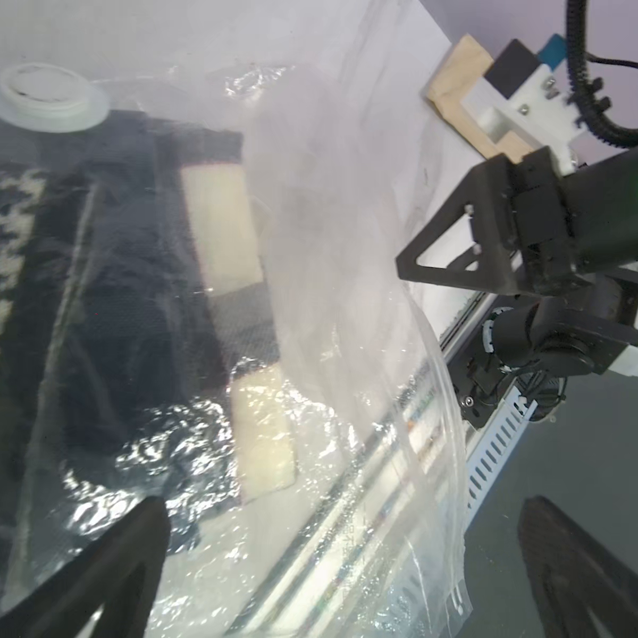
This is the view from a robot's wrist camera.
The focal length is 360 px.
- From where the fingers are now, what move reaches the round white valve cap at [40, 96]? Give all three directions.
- Left 6.4 inches; up 3.9 inches; forward 6.0 inches
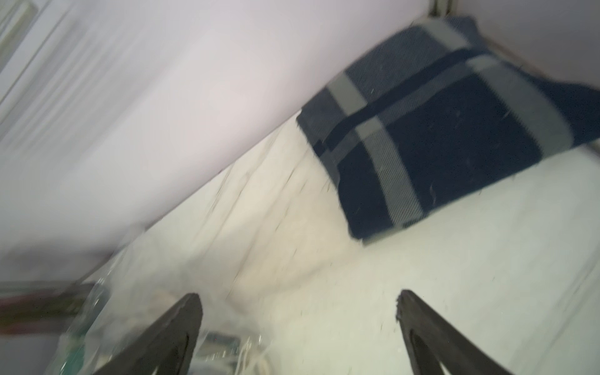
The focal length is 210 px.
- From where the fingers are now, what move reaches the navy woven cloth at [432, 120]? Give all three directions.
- Right 6.4 inches; up 1.5 inches; forward 7.7 inches
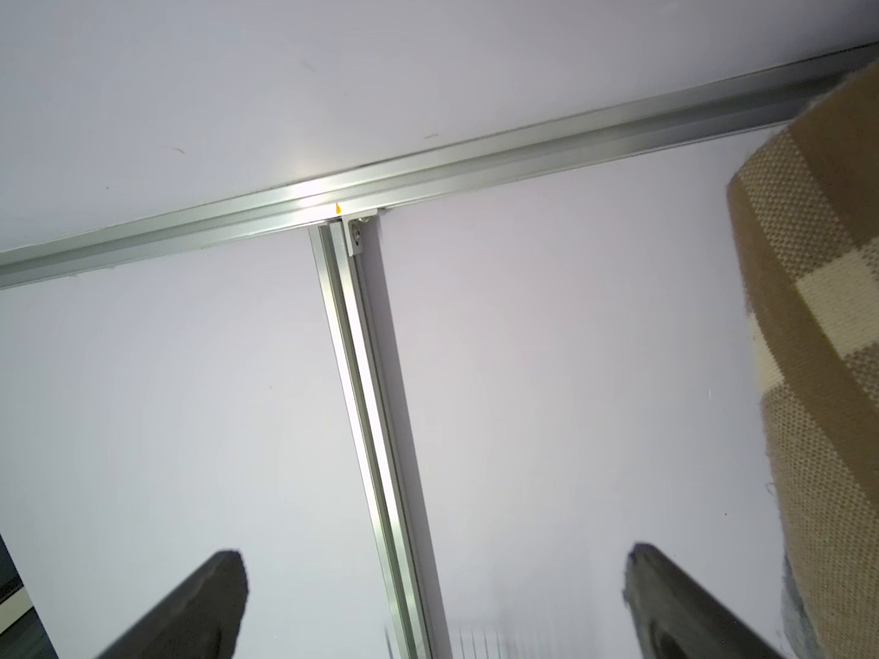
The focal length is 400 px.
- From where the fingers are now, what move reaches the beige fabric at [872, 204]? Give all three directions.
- Right 6.3 inches; up 2.5 inches; forward 3.6 inches
